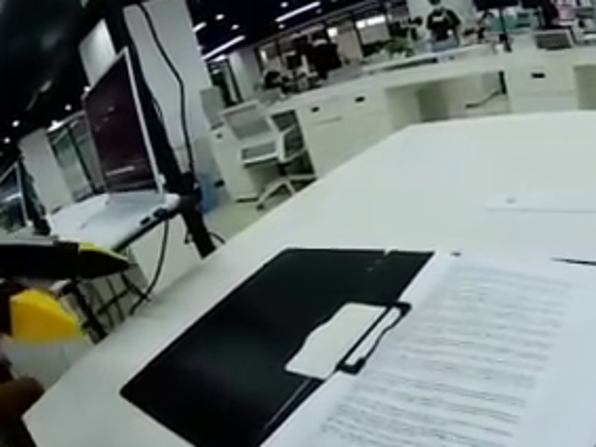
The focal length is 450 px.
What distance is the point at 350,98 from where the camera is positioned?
9.293ft

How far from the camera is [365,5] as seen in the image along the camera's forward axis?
18.531 ft

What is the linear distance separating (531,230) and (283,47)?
5684 mm

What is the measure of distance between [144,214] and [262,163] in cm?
287.9

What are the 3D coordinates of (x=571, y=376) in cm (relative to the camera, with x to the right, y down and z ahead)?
(18.3, 9.9, 24.6)

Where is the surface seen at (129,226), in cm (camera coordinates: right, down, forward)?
(-25.2, -0.4, 63.6)

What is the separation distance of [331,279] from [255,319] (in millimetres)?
102

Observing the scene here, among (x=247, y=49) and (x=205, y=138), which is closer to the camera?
(x=205, y=138)

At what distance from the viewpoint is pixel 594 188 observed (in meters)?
0.511

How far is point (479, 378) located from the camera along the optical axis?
280 millimetres

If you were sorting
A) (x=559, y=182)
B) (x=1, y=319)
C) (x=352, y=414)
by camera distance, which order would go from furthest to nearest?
1. (x=559, y=182)
2. (x=352, y=414)
3. (x=1, y=319)

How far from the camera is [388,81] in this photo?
2.797 m

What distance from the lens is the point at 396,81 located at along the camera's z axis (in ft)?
8.870

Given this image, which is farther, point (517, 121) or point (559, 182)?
point (517, 121)

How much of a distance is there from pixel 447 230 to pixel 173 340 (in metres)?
0.373

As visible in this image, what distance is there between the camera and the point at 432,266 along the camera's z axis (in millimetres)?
449

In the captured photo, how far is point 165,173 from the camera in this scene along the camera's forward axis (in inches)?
31.89

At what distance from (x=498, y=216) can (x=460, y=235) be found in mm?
63

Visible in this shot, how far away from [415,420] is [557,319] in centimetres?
14.5

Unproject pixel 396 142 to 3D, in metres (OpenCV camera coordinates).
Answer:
(0.242, -0.209, 1.098)

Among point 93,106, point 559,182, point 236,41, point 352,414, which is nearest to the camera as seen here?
point 352,414

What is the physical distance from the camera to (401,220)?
24.37 inches

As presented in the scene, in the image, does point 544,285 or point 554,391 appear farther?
point 544,285
